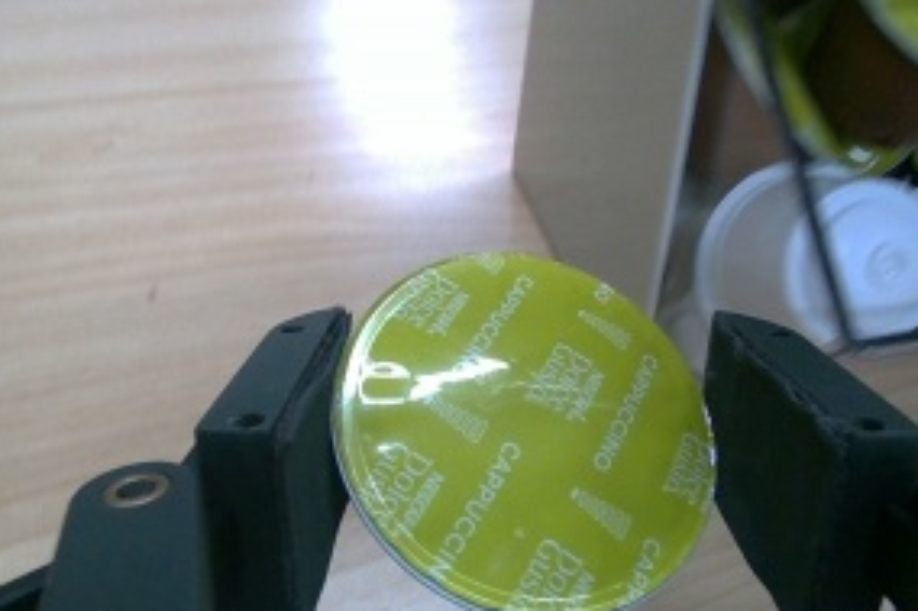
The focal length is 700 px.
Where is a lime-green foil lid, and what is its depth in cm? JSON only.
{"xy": [525, 438], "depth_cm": 8.9}
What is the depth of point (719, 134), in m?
0.171
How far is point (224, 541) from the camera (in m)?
0.077
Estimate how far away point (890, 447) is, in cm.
7.1
